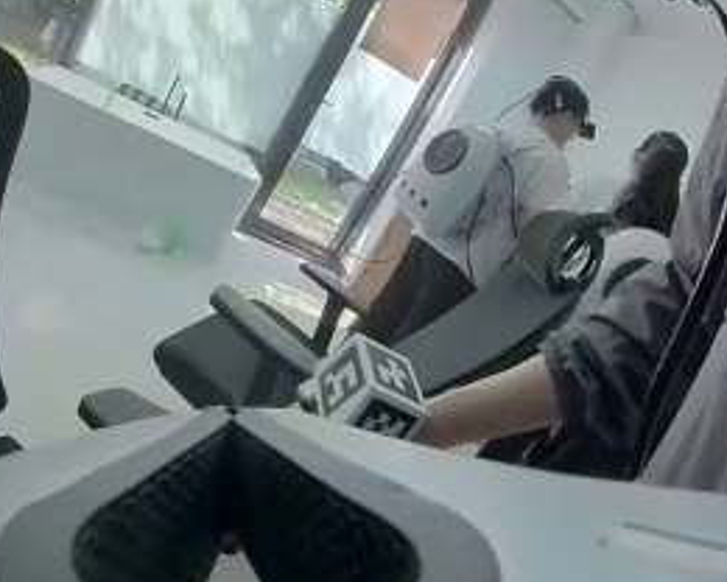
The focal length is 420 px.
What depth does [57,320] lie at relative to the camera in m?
1.27

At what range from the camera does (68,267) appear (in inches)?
59.83

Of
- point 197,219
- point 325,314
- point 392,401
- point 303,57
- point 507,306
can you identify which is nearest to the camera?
point 392,401

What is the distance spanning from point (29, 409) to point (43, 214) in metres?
1.21

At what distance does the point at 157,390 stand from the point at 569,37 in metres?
3.79

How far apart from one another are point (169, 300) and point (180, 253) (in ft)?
1.65

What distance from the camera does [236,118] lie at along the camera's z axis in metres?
2.72

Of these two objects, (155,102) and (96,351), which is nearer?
(96,351)

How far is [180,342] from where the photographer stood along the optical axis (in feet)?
2.94

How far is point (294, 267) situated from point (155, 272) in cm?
124.7

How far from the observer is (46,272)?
4.585ft

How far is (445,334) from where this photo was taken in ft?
3.33

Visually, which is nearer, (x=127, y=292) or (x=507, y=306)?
(x=507, y=306)

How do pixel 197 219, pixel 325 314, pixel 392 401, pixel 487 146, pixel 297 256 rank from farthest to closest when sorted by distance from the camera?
1. pixel 297 256
2. pixel 197 219
3. pixel 487 146
4. pixel 325 314
5. pixel 392 401

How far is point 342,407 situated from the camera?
347 mm

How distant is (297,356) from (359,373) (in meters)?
0.39

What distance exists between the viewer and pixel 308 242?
3393mm

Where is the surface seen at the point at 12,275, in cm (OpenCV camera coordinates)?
(-131.7, -0.4, 125.8)

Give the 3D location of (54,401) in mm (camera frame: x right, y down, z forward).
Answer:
(-876, 373, 1036)

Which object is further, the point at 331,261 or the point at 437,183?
the point at 331,261

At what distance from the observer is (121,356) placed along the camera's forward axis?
1362 mm

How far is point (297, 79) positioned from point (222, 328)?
2319 mm

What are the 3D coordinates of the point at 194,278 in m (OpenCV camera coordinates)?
(-0.875, -0.048, 2.104)
